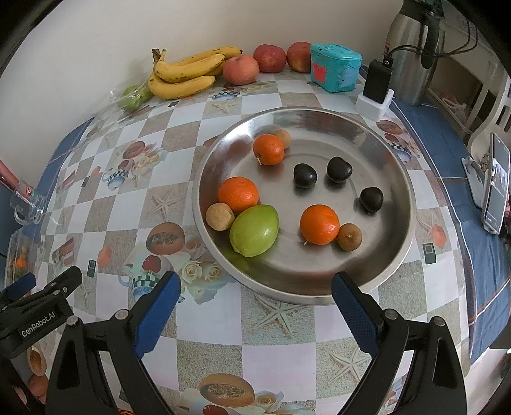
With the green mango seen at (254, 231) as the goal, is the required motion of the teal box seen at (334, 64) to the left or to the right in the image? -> Left
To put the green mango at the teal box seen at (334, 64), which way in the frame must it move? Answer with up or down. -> Up
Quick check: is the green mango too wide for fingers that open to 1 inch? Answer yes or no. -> Yes
